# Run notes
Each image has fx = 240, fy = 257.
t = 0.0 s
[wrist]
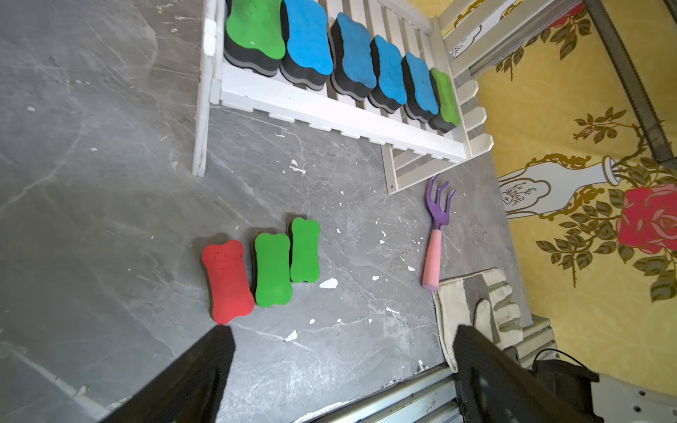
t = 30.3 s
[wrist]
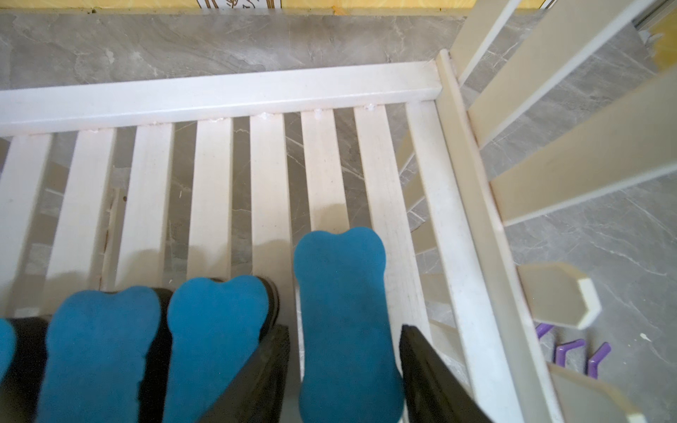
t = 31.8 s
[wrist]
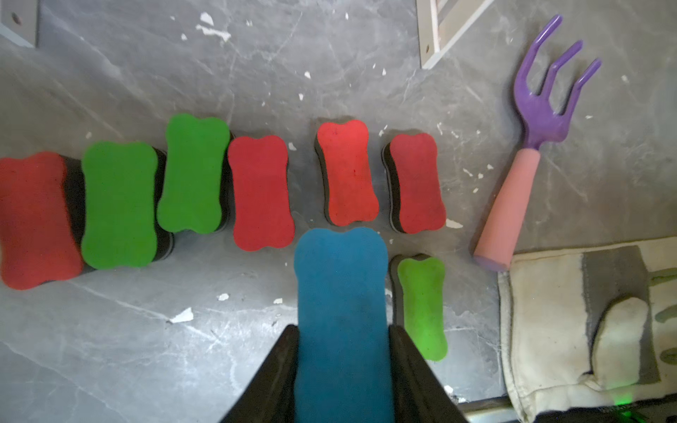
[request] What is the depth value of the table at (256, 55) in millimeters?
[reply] Close to 183 millimetres.
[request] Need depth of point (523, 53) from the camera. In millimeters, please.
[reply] 230 millimetres from the camera.
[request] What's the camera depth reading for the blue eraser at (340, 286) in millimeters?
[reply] Approximately 90 millimetres.
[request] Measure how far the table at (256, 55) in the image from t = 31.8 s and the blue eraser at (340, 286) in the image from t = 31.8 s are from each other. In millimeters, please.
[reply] Best guess: 179 millimetres.
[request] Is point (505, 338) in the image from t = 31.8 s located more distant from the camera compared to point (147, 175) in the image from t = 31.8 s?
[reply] Yes
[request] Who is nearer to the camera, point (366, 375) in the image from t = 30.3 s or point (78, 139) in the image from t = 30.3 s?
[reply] That's point (366, 375) in the image from t = 30.3 s.
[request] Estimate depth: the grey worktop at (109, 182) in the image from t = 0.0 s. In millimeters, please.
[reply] The camera is 217 millimetres from the grey worktop at (109, 182) in the image from t = 0.0 s.
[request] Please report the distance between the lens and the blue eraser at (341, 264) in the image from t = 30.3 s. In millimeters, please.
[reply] About 99 millimetres.
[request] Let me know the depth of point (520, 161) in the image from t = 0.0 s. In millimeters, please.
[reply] About 682 millimetres from the camera.
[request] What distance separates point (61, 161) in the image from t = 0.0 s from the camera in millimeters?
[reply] Somewhere near 204 millimetres.
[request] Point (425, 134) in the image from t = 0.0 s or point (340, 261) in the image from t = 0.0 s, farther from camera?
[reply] That's point (340, 261) in the image from t = 0.0 s.
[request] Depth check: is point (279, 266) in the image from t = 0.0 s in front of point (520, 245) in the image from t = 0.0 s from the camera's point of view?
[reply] Yes
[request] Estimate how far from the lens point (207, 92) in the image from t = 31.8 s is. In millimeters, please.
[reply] Its depth is about 175 millimetres.
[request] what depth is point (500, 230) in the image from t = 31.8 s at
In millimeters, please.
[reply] Depth: 191 millimetres.
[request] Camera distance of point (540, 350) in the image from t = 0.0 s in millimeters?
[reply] Point (540, 350) in the image from t = 0.0 s sits about 538 millimetres away.
